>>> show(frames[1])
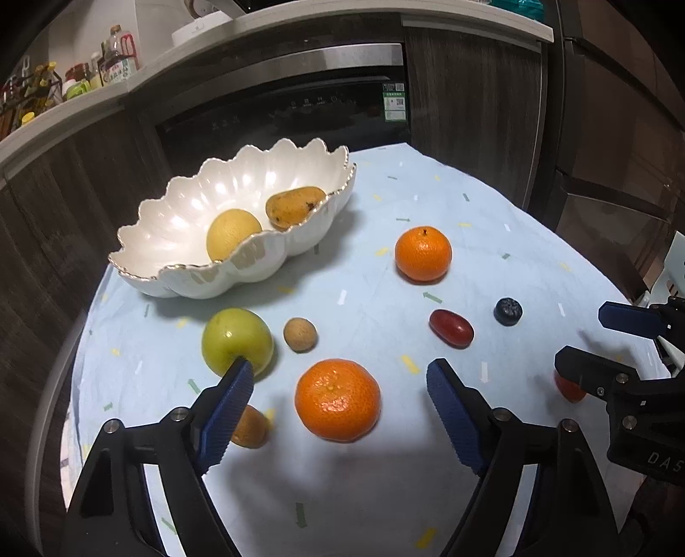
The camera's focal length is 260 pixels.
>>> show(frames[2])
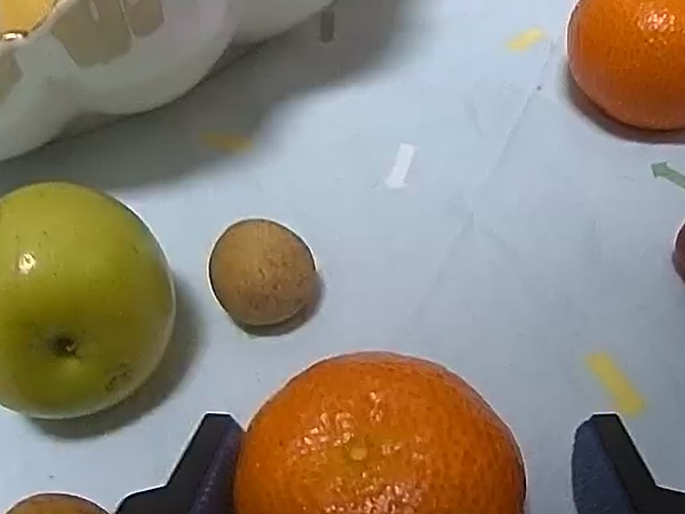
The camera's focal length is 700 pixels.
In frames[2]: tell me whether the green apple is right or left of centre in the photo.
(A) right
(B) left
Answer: (B)
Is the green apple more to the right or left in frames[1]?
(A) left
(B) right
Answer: (A)
